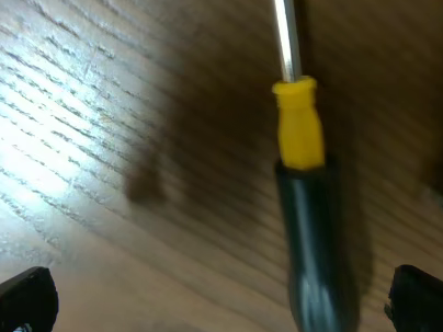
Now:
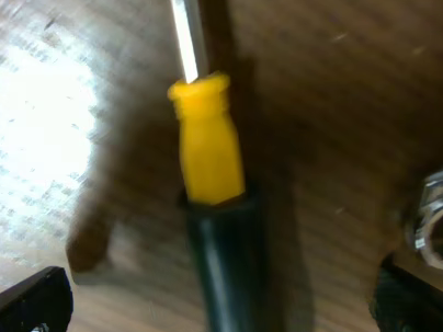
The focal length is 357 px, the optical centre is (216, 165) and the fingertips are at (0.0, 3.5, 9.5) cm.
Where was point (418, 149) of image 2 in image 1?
out of view
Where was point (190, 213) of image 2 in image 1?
[282, 174]
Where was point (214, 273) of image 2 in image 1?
[302, 222]
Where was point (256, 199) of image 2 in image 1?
[334, 169]
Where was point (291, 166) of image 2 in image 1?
[354, 147]
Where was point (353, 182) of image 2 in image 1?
[399, 161]
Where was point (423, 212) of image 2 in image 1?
out of view
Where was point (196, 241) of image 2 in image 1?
[286, 196]
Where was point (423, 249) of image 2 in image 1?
out of view
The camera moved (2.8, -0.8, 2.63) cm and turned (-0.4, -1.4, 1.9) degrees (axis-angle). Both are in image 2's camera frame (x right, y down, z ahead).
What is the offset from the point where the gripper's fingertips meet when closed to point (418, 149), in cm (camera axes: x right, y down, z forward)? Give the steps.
In image 1: out of view, so can't triangulate
Estimated depth ≈ 7.9 cm
Right of the camera = (x - centre x) * depth / focal length = (418 - 216) * 7.9 / 357 = 4.5 cm
Down from the camera = (y - centre y) * depth / focal length = (149 - 165) * 7.9 / 357 = -0.4 cm
From the fingertips = (right, down, depth) - fingertips = (4.5, -0.4, 7.9) - (0.0, 3.5, 9.5) = (4.5, -3.9, -1.6) cm
Is that point where the fingertips would close? no
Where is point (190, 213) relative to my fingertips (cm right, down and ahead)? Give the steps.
In image 1: (282, 174)
Lens distortion: small
Without the rotation = (282, 174) rotated by (0.4, 1.4, -1.9) degrees = (291, 169)
Parallax in x = 291 - 190 = 101 px
Pixels from centre = 291 - 216 = 75 px
Depth = (focal length * move right - pixels from centre * move ahead) / parallax = (357 * 2.8 - 75 * 2.63) / 101 = (999.6 - 197.25) / 101 = 802.35 / 101 = 7.9 cm
Right of the camera = (x - centre x) * depth / focal length = (190 - 216) * 7.9 / 357 = -0.6 cm
Down from the camera = (y - centre y) * depth / focal length = (213 - 165) * 7.9 / 357 = 1.1 cm
From the fingertips = (right, down, depth) - fingertips = (-0.6, 1.1, 7.9) - (0.0, 3.5, 9.5) = (-0.6, -2.4, -1.6) cm
Is that point where the fingertips would close? no
